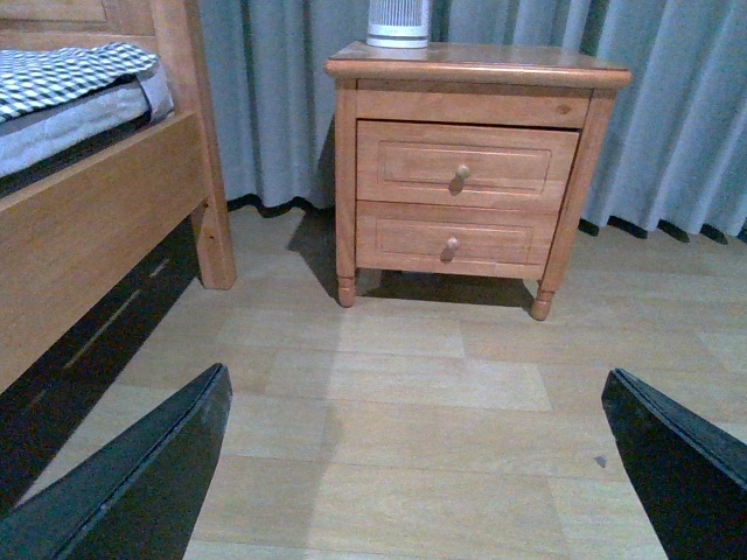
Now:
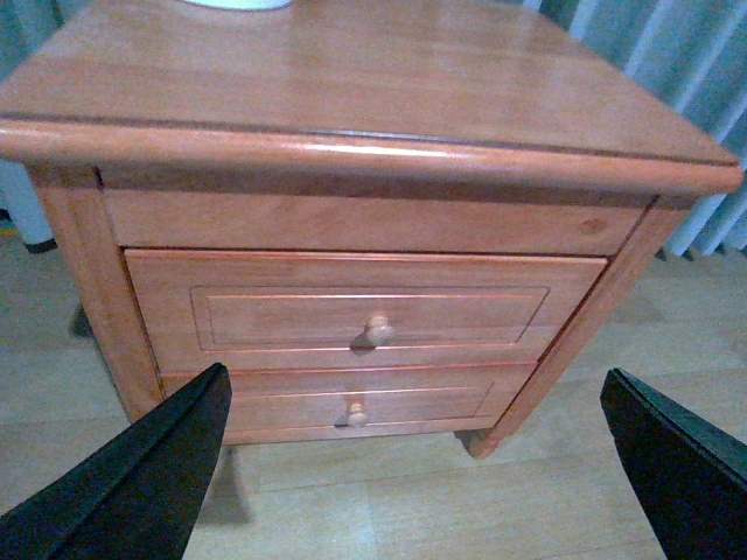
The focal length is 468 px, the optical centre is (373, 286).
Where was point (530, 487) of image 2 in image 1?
hidden
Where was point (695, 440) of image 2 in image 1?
on the gripper
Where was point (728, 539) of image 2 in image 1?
on the gripper
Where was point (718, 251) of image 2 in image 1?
out of view
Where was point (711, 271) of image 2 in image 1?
out of view
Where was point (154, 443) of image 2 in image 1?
on the gripper
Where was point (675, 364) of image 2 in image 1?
out of view
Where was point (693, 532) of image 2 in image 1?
on the gripper
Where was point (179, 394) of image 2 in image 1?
on the gripper
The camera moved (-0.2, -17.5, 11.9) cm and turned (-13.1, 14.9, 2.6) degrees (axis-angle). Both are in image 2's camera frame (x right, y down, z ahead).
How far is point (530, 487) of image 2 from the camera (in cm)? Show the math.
In image 1: hidden, so can't triangulate
Depth by eye ≈ 64.8 cm
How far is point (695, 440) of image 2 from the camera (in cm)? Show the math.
In image 1: it moves with the camera, so can't triangulate
Depth by eye ≈ 7.6 cm
